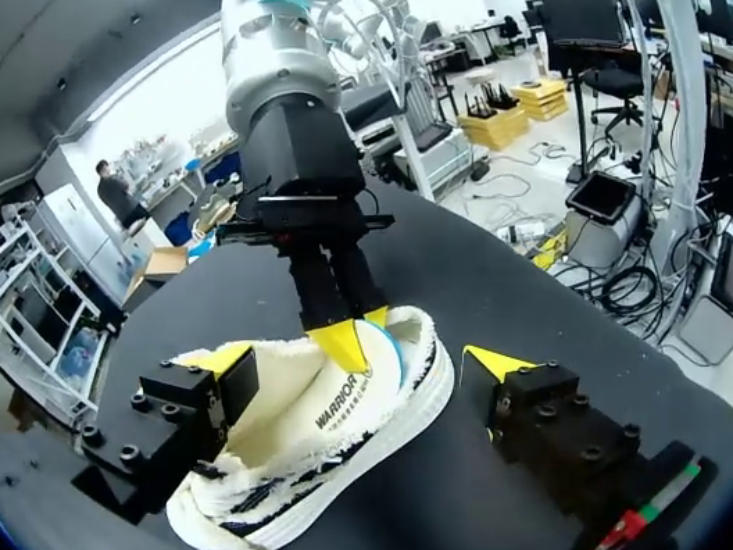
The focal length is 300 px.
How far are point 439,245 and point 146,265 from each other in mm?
1454

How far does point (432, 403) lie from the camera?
163mm

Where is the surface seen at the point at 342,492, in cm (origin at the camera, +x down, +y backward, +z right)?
(15.0, -16.0, -1.5)

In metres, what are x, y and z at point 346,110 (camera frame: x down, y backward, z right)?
(-0.703, -1.116, -0.085)

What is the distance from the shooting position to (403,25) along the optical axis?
3.809ft

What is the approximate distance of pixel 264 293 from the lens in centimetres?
36.5

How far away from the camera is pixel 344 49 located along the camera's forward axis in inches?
41.45

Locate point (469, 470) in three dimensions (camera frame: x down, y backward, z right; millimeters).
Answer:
(121, -143, 63)

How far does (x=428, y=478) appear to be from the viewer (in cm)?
14.9

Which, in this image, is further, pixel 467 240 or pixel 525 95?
pixel 525 95

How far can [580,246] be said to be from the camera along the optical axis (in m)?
0.81

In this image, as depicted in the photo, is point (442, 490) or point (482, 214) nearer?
point (442, 490)

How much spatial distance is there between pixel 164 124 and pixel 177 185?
43.33 inches

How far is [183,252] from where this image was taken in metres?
1.35

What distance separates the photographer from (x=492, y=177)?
168.2 cm

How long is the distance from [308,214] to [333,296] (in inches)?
1.98

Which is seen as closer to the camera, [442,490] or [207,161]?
[442,490]

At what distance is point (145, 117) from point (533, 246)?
514.0cm

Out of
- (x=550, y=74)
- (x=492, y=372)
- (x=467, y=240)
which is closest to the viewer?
(x=492, y=372)

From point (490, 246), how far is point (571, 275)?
2.868 ft

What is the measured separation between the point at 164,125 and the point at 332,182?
16.268 ft

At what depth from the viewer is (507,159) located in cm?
174.5

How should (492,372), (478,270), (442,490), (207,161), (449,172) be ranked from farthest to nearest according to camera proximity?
(207,161) > (449,172) > (478,270) > (442,490) > (492,372)
